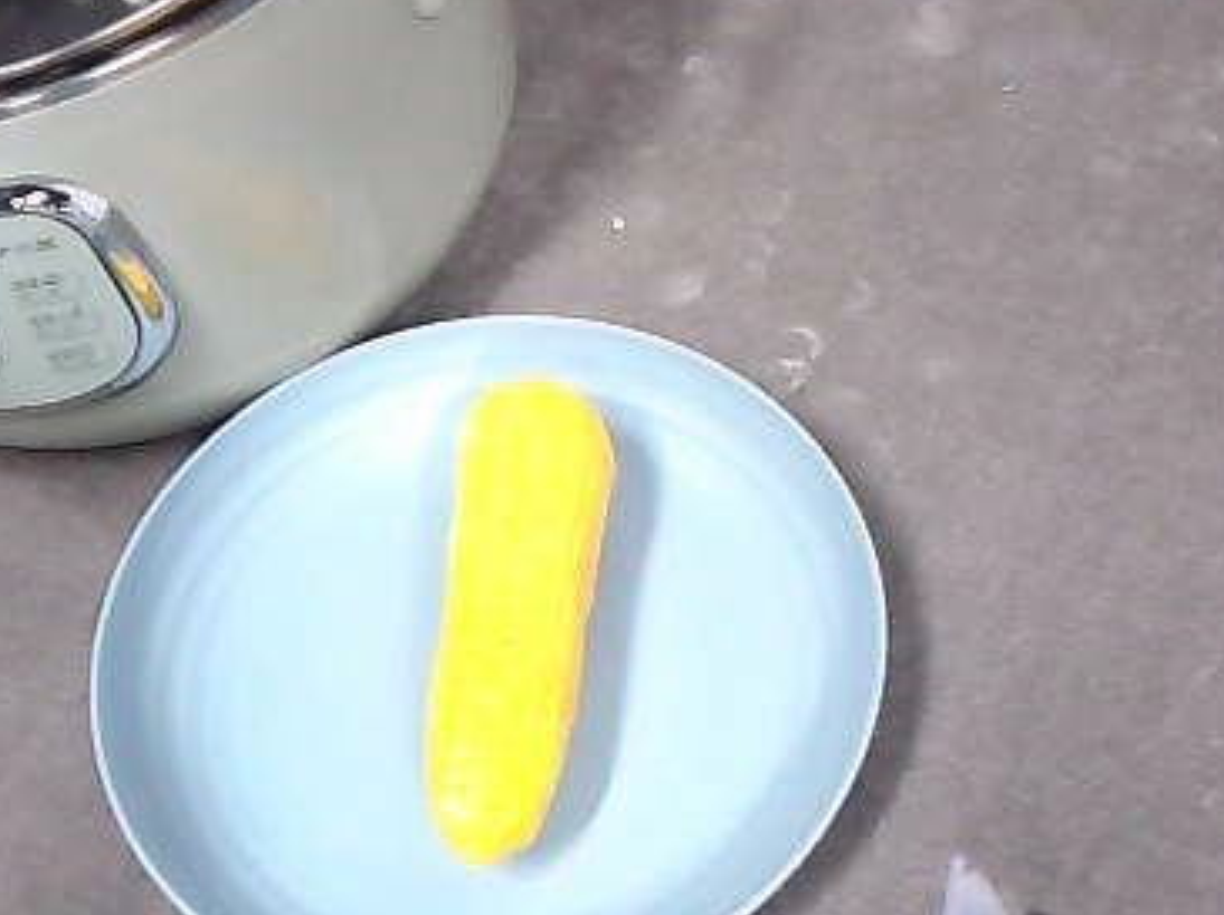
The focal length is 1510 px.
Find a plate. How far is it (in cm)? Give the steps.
Position in the image: (273, 598)
Opposite edges: (92, 668), (883, 668)
Size in the image = 883 - 92 = 791 px
Actual size ≈ 20.0 cm
Distance = focal length * actual size / size in the image = 1510 * 20.0 / 791 = 38.2 cm
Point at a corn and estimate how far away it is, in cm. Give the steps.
Position in the image: (534, 450)
Opposite edges: (443, 613), (586, 630)
Size in the image = sqrt((586 - 443)^2 + (630 - 613)^2) = 144 px
Actual size ≈ 3.5 cm
Distance = focal length * actual size / size in the image = 1510 * 3.5 / 144 = 36.7 cm
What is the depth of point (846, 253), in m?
0.450
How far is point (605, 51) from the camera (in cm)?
51.0
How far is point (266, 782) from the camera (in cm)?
39.0
